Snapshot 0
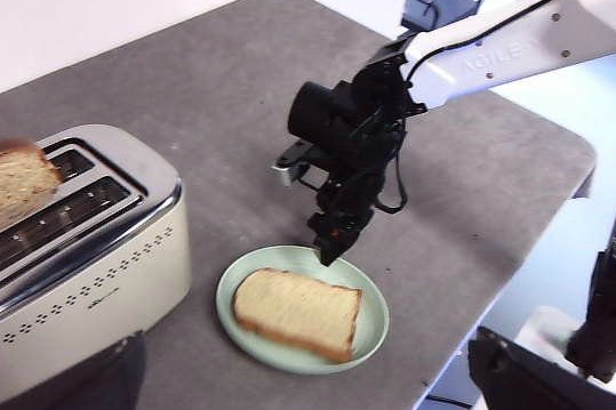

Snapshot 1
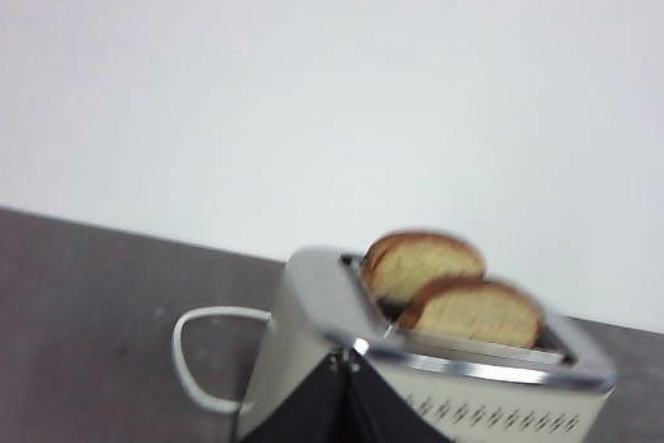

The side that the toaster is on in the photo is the right.
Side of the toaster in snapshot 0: left.
